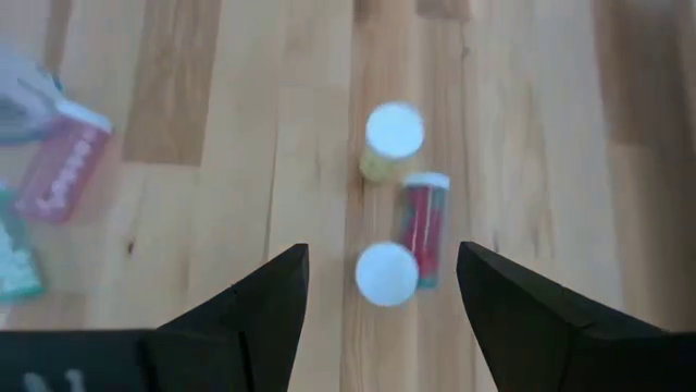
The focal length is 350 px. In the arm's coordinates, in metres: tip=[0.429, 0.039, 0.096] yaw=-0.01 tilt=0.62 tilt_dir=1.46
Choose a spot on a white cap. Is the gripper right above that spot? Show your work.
White cap: at (387, 266)
Going straight down, the gripper lands at: (371, 265)
Error right in the image ≈ 0.007 m
Error up in the image ≈ -0.001 m
Image right, in the arm's axes = (cos(yaw), sin(yaw)) = (cos(-0.01), sin(-0.01)) = (1.000, -0.010)
Image up, in the arm's axes = (-sin(yaw), cos(yaw)) = (0.010, 1.000)
Move = error right · image right + error up · image up = 0.007 · (1.000, -0.010) + (-0.001) · (0.010, 1.000) = (0.007, -0.001) m
Goal = tip + move = (0.429, 0.039) + (0.007, -0.001) = (0.436, 0.038) m
Distance to move = √(0.007² + (-0.001)²) = 0.007 m
Lined up (within 0.02 m)? 0.007 < 0.02, so yes
